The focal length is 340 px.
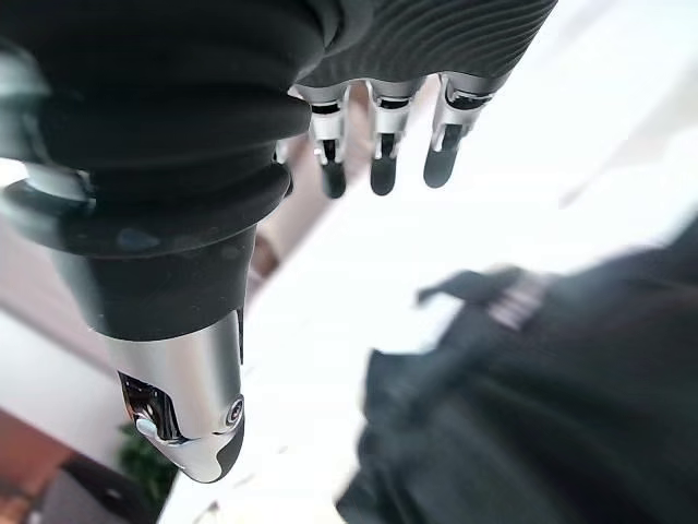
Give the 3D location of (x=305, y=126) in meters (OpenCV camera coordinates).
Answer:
(-0.005, -0.030, 0.069)

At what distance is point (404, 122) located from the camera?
6.15 inches

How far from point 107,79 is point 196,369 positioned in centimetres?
5.5

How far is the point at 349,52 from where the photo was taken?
0.266 ft

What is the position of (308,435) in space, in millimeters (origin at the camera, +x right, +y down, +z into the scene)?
(-34, 215, 474)

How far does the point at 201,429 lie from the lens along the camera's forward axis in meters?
0.09

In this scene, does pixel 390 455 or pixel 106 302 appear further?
pixel 390 455

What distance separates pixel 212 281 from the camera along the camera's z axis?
64 millimetres

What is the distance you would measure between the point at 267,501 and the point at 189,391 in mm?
463

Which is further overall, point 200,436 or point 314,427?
point 314,427

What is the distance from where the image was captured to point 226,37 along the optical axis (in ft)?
0.15

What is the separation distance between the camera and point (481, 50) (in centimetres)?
8.3

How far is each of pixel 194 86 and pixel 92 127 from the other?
0.045ft

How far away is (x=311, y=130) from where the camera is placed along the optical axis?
150mm

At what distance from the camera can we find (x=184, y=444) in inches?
3.41

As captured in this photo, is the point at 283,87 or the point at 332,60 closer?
the point at 283,87

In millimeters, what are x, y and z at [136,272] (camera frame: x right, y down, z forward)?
(-32, -1, 57)

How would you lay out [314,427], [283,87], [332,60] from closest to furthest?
[283,87]
[332,60]
[314,427]

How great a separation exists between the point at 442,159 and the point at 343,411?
36.6cm

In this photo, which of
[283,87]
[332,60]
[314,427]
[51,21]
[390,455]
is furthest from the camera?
[314,427]

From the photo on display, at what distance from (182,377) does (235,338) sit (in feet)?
0.04

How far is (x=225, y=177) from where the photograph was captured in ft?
0.18
